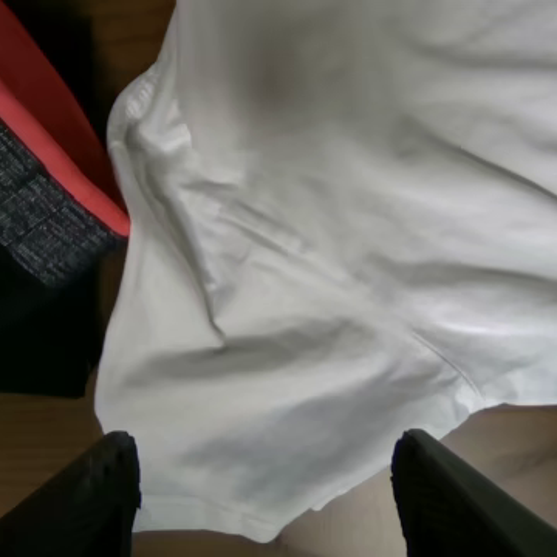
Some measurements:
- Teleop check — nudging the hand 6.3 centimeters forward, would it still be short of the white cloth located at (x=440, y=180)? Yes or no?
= yes
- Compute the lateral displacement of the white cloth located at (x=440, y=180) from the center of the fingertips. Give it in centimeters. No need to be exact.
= right: 8
